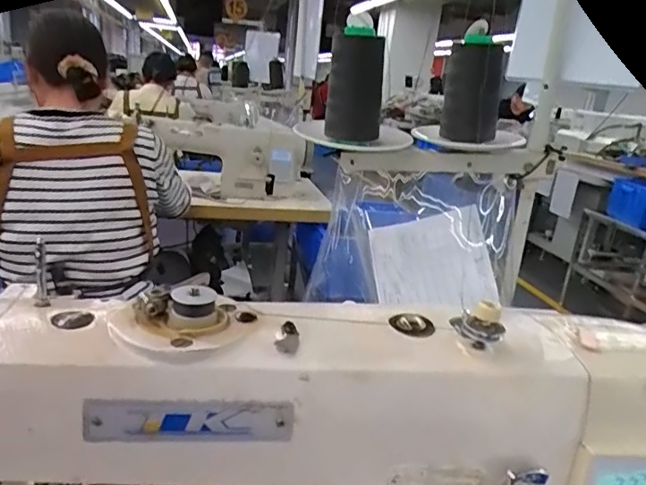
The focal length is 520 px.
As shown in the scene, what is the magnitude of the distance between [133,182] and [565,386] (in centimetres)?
98.0

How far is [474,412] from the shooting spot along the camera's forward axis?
0.30 m

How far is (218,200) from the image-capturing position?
1.58m

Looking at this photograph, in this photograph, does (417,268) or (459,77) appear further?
(417,268)

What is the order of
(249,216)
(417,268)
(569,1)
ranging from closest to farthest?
(569,1) → (417,268) → (249,216)

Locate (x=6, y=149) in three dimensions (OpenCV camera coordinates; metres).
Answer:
(-0.607, -0.178, 1.002)

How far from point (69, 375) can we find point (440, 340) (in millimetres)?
210

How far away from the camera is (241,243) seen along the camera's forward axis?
2.58 meters

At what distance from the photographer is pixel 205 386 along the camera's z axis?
0.27m

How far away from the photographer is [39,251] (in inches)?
41.43

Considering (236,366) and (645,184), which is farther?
(645,184)

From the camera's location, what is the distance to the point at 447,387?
0.30m

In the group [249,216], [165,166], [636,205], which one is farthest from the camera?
[636,205]

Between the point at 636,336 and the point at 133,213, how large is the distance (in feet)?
3.16

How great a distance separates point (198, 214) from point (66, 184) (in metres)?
0.46

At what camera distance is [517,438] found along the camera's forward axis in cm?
31.5

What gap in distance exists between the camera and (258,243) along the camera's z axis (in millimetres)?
2645

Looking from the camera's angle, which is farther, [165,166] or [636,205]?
[636,205]

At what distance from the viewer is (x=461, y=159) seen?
0.59 meters

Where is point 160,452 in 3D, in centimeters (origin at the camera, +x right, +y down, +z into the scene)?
(-8.6, 11.1, 27.5)

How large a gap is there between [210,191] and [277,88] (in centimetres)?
49.2

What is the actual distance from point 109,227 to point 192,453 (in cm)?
89.9

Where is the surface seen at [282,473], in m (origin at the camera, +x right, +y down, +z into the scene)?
(-0.023, 0.129, 0.292)
